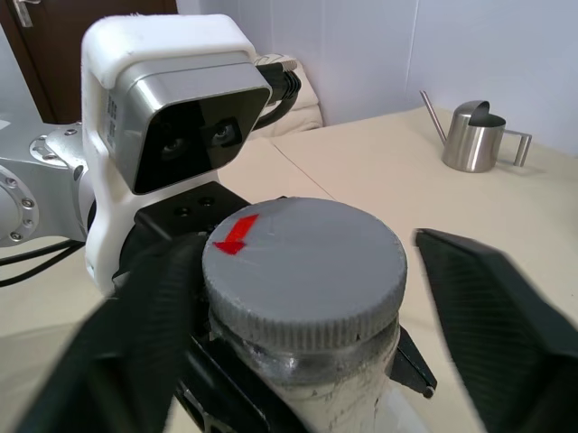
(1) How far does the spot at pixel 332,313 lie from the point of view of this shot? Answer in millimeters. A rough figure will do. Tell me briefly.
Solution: 70 millimetres, roughly.
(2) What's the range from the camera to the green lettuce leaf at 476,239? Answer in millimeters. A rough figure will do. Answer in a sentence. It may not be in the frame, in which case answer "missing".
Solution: missing
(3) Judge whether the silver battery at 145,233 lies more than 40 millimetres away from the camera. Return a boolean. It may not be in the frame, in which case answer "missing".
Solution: missing
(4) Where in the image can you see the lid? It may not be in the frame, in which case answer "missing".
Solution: 302,262
